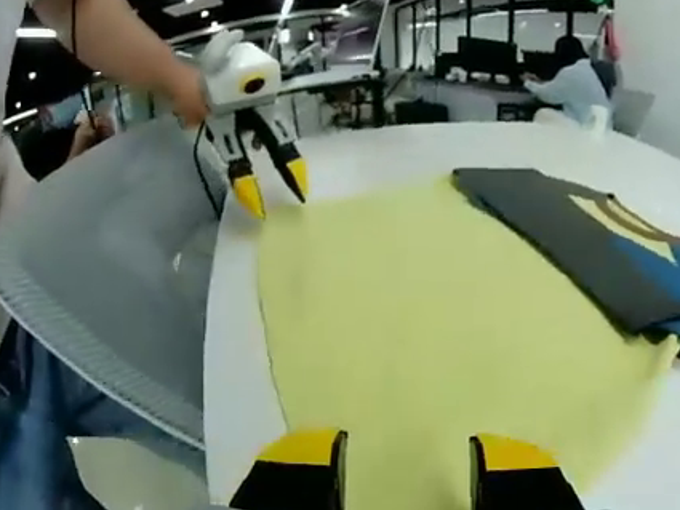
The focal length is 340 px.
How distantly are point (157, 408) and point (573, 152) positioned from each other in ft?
2.45

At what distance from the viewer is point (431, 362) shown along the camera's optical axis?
0.18 m

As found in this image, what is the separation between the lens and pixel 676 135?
54.34 inches

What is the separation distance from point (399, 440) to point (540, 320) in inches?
4.94

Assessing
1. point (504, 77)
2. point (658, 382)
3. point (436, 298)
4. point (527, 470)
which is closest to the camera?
point (527, 470)

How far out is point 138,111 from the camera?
5.87m

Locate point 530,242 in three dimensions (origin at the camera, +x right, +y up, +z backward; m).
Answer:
(0.173, 0.014, -0.277)

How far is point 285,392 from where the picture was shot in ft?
0.58

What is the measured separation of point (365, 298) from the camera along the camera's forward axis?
240 mm

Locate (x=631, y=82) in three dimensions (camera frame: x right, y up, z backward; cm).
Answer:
(206.5, 139.2, -158.3)

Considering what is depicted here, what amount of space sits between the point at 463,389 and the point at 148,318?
0.20m

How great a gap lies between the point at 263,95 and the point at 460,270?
263mm

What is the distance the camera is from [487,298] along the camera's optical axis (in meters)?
0.22

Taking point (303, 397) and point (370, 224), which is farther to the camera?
point (370, 224)

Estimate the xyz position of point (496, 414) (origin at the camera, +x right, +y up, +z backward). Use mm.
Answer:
(77, -81, -144)

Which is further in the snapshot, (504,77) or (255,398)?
(504,77)

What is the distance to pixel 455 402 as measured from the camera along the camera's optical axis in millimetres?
156

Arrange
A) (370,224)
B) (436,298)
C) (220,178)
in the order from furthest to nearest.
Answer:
(220,178), (370,224), (436,298)

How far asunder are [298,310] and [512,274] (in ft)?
0.55

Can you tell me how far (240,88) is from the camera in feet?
0.99

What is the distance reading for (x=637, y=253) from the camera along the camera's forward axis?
0.23 metres

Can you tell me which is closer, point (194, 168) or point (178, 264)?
point (178, 264)

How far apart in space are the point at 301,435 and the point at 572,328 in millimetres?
185
